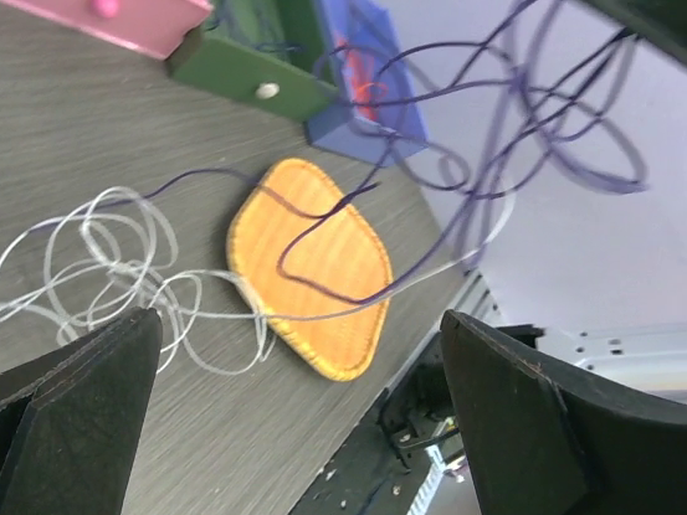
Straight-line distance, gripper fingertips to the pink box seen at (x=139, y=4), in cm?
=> about 34.6 centimeters
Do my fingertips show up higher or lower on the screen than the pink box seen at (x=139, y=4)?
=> lower
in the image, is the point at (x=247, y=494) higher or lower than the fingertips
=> lower
